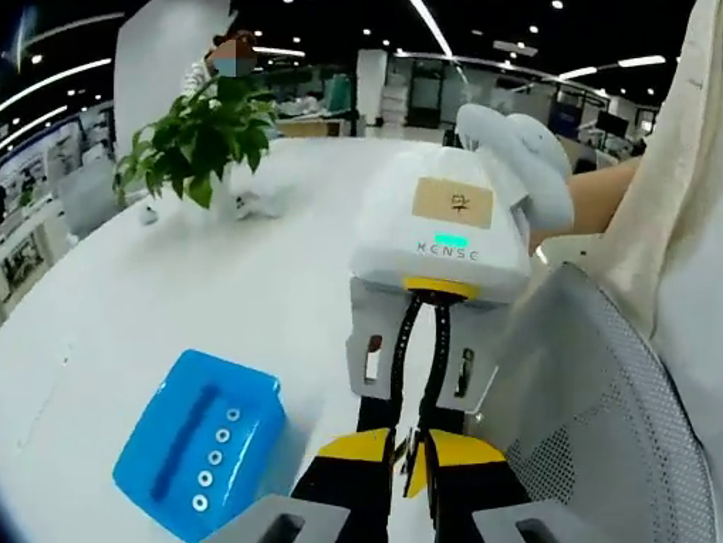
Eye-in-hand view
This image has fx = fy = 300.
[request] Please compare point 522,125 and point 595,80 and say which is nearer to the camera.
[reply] Point 522,125.
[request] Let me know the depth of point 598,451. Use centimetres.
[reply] 13.1 centimetres.
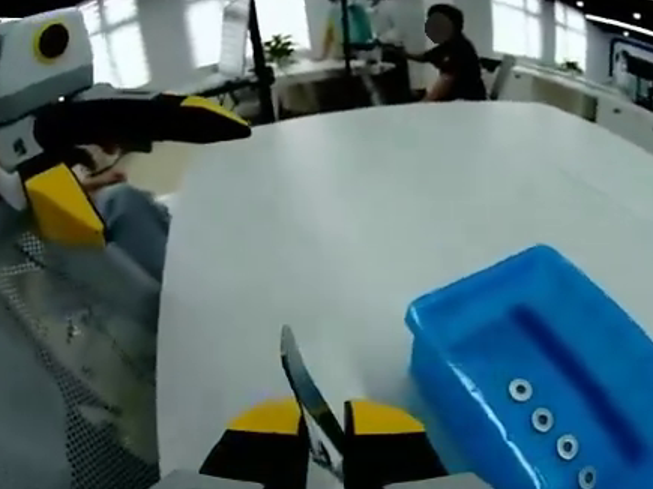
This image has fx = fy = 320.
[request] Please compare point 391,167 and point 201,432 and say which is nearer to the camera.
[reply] Point 201,432.
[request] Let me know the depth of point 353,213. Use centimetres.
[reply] 33.0 centimetres.
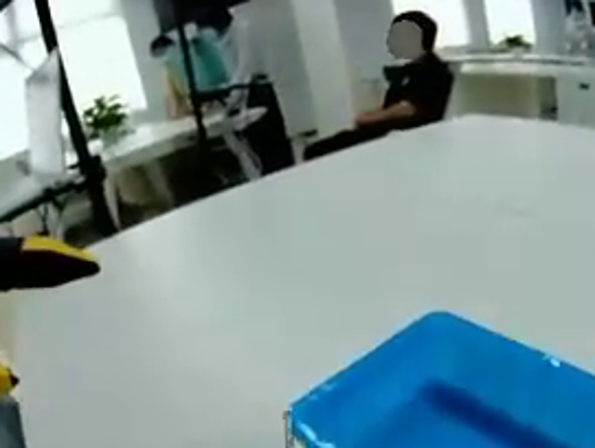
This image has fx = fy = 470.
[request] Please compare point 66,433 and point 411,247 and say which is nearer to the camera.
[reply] Point 66,433.
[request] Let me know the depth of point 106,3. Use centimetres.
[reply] 378.8 centimetres.
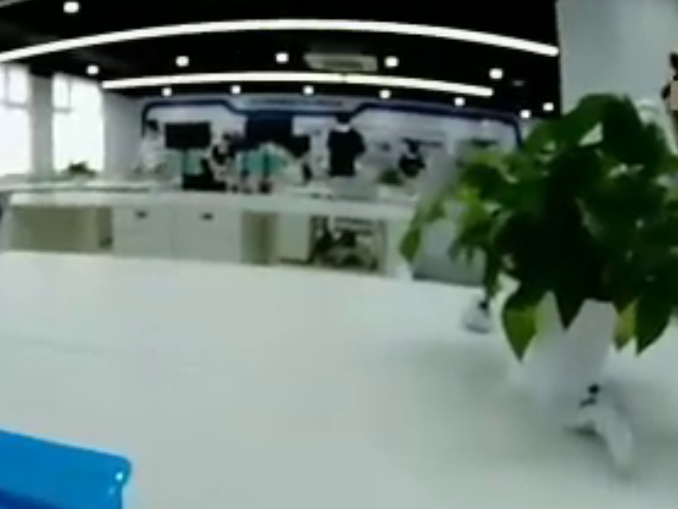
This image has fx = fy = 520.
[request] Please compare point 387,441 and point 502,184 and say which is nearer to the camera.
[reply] Point 387,441.
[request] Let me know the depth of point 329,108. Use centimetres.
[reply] 534.1 centimetres.
